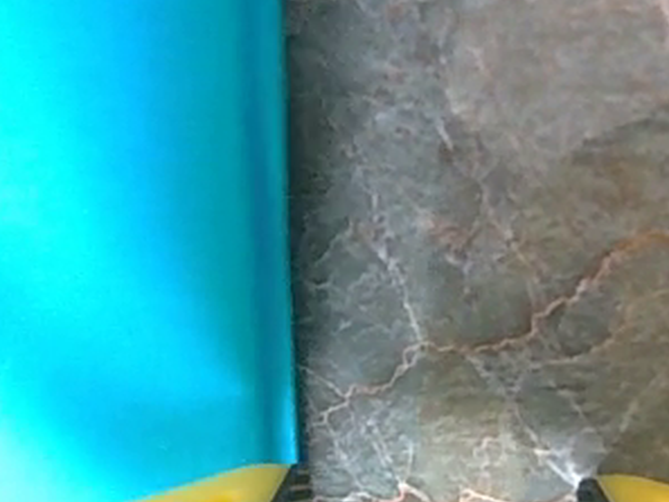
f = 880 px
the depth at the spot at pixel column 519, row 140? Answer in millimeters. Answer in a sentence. The range from the camera to the spot at pixel column 519, row 140 is 81 millimeters.
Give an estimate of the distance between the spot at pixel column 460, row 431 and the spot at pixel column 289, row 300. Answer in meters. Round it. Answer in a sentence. A string stretched from the spot at pixel column 460, row 431 to the spot at pixel column 289, row 300 would measure 0.03 meters.
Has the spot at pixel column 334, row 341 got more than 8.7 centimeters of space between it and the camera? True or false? True
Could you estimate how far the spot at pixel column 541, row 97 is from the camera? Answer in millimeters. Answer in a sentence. Along the camera's viewing axis, the spot at pixel column 541, row 97 is 78 millimeters out.
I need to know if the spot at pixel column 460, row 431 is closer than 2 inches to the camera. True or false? False
